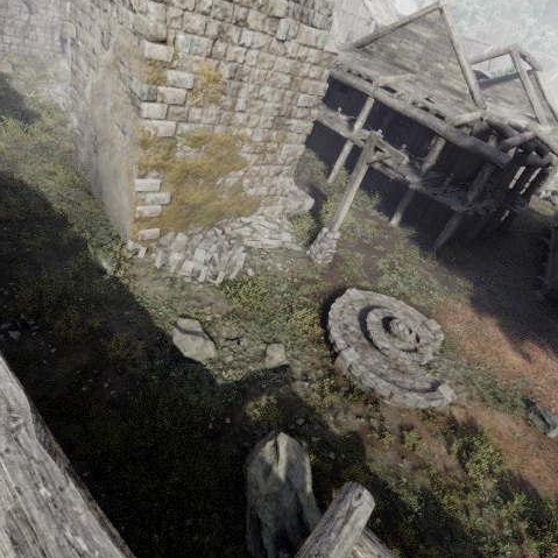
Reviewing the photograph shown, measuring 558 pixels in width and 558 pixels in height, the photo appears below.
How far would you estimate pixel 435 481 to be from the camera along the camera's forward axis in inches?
323

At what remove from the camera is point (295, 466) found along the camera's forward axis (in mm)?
6848

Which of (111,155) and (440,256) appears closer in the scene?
(111,155)

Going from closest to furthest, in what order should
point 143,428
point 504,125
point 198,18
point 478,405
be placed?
point 143,428, point 198,18, point 478,405, point 504,125

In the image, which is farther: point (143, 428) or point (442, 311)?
point (442, 311)

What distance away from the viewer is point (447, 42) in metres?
17.1

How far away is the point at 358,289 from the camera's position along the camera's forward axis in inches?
519

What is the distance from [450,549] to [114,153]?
500 inches

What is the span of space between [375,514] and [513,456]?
435 cm

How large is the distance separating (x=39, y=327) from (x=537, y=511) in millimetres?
11848

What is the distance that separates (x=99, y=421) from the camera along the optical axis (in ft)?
23.3

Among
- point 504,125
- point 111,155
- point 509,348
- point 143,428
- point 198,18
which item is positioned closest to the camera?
point 143,428

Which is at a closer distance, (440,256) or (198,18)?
(198,18)

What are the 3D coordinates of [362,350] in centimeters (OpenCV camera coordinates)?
(230, 195, 1027)

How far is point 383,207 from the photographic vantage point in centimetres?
1937

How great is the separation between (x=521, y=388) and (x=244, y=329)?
28.2 feet

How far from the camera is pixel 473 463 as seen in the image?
8.73 m

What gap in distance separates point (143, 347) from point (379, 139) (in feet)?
29.2

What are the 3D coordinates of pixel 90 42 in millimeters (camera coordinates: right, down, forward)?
(-5530, -6923, 10849)

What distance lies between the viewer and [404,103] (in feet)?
55.4

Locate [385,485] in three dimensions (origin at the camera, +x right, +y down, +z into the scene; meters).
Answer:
(2.23, 4.35, 7.91)

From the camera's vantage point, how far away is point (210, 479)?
6.24 metres

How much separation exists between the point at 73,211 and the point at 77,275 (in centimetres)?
340
